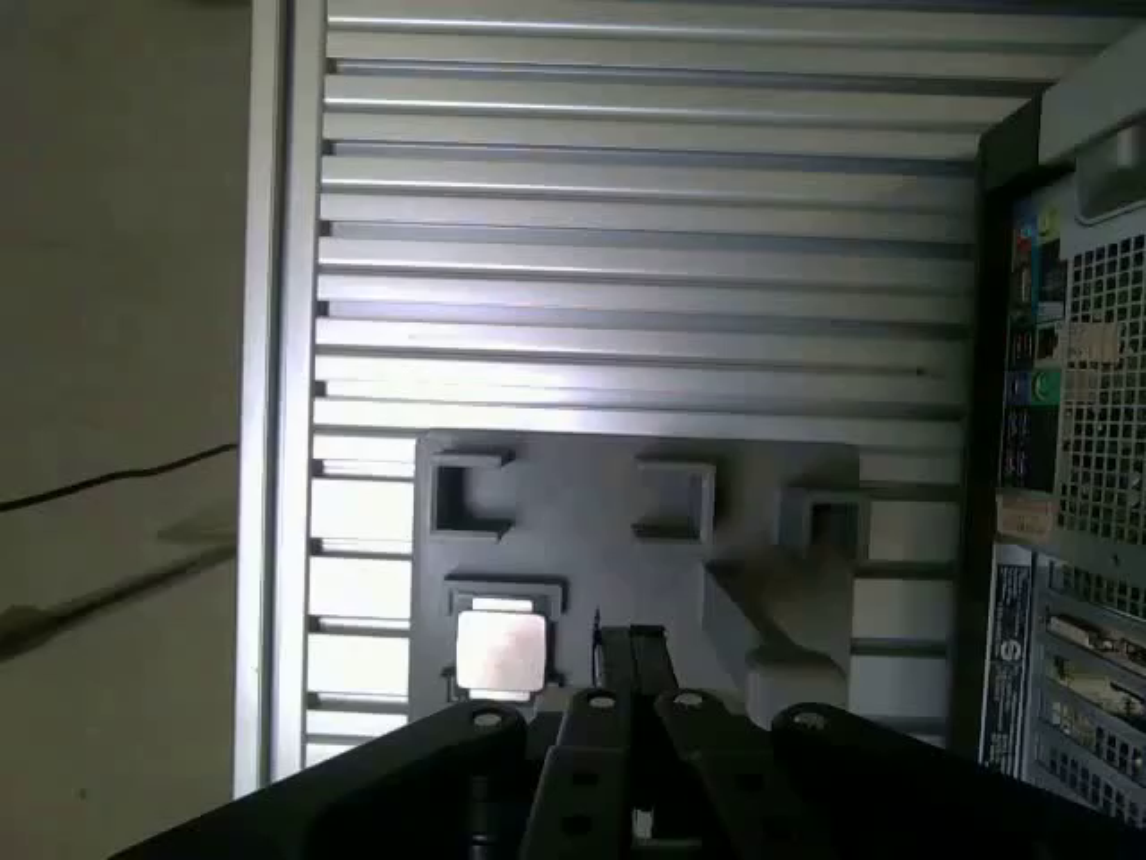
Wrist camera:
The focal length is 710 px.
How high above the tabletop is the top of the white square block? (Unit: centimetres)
2.3 cm

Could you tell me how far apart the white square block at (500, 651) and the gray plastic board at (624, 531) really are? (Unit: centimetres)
8.2 cm

